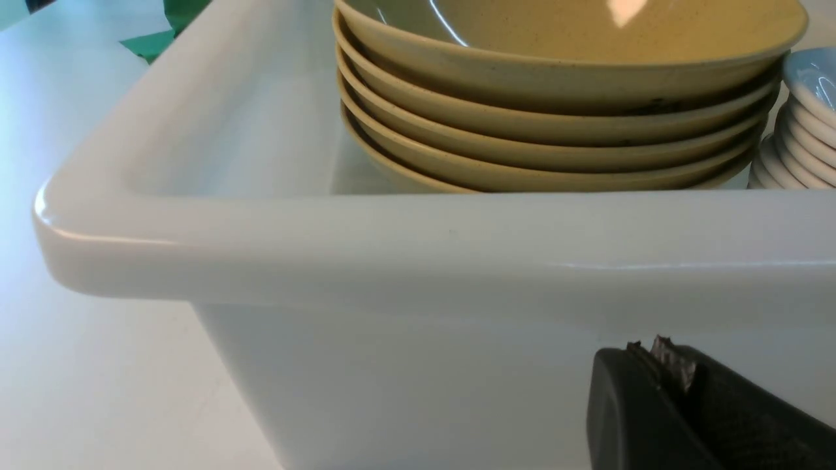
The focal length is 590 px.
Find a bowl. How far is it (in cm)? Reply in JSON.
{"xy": [686, 64], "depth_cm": 21.6}
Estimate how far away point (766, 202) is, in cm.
14.1
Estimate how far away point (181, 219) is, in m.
0.144
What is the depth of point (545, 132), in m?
0.234
